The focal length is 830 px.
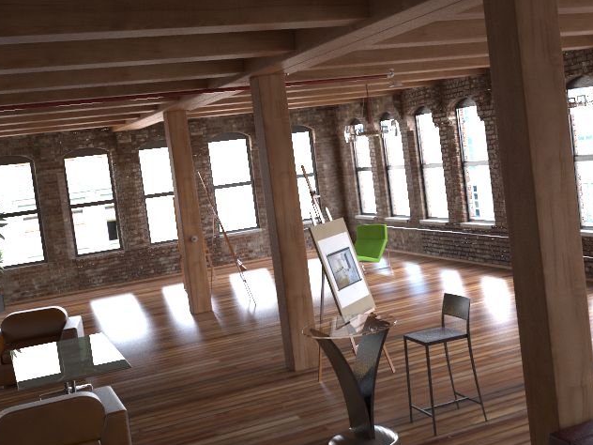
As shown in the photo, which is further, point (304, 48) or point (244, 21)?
point (304, 48)

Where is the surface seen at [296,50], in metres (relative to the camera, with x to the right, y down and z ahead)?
(0.00, -1.46, 7.03)

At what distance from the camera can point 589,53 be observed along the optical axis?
34.6ft

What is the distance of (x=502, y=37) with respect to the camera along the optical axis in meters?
4.49

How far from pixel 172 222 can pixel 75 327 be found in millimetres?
7936

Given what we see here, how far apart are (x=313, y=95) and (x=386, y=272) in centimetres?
333

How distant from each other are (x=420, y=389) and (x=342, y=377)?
4.57 feet

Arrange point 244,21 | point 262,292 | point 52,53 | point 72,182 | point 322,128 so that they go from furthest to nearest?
1. point 322,128
2. point 72,182
3. point 262,292
4. point 52,53
5. point 244,21

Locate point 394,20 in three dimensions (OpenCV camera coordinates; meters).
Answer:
(0.67, -1.38, 5.60)

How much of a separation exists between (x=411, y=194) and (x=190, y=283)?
509 cm

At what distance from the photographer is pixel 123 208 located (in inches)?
678

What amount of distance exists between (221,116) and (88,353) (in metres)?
10.1

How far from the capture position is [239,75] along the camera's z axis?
28.2 ft

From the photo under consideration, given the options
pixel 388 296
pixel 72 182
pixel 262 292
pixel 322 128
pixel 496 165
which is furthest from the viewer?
pixel 322 128

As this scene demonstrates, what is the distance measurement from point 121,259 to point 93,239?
0.68 metres

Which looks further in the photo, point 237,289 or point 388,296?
point 237,289

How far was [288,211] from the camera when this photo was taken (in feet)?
28.3

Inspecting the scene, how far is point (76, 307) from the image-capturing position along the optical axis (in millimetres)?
15075

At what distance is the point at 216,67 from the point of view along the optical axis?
830 cm

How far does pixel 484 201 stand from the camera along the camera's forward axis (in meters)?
13.8

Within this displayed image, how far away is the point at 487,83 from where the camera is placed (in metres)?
12.8

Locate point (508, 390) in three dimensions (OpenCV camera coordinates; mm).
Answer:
(1838, 1457, 7145)

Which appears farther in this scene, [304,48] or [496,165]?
[496,165]
